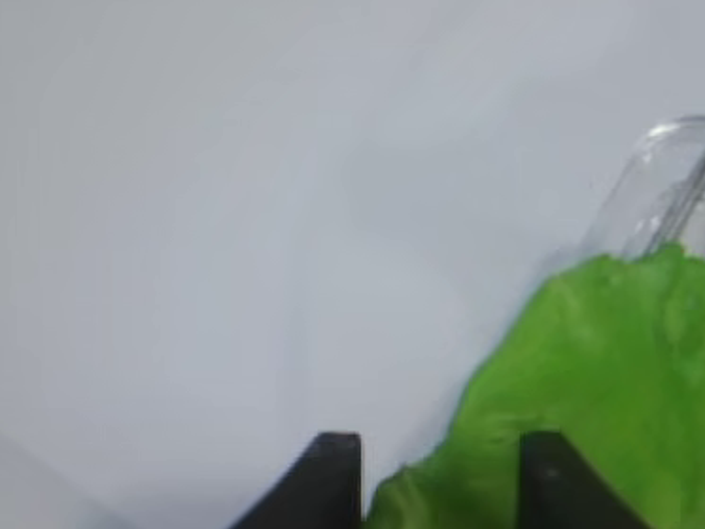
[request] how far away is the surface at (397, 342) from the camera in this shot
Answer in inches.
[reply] 8.8 in
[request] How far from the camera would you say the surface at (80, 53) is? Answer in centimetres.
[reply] 30.3 cm
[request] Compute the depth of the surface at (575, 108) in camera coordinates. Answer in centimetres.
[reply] 22.8 cm
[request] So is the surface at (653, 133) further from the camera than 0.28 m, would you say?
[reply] No
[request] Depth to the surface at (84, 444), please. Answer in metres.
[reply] 0.248 m
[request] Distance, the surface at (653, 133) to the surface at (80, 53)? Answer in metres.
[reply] 0.181 m
